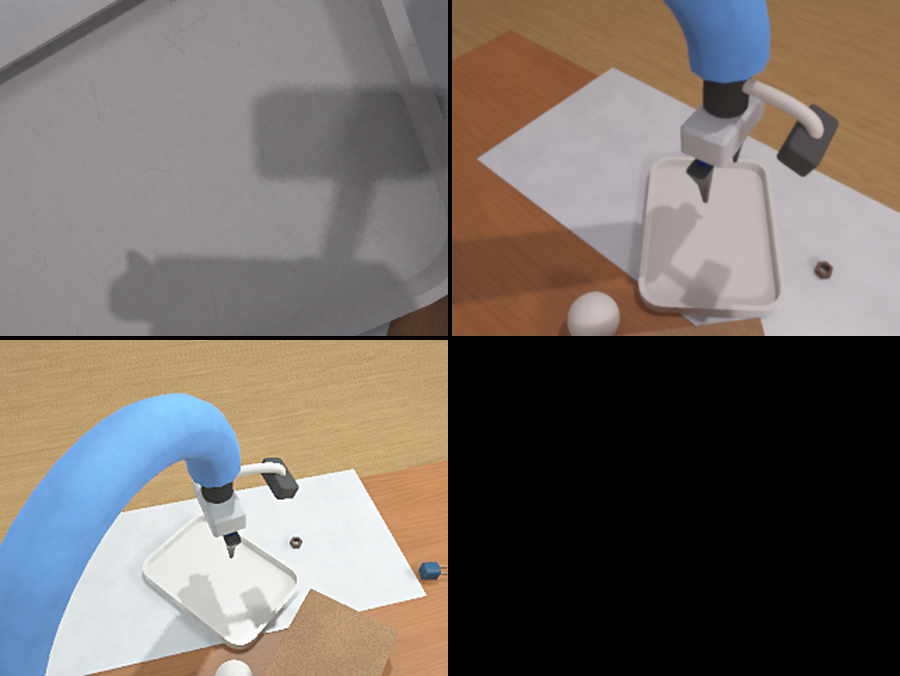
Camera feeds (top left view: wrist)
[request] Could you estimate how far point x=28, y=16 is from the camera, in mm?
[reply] 198 millimetres.
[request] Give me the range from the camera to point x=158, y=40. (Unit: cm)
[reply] 20.2 centimetres.
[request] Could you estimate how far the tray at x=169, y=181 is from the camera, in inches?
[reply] 8.6 inches.
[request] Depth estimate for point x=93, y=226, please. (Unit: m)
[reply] 0.220 metres.
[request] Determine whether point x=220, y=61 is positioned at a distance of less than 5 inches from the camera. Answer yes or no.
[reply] No.
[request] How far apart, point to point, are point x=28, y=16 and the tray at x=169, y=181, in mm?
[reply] 86 millimetres.
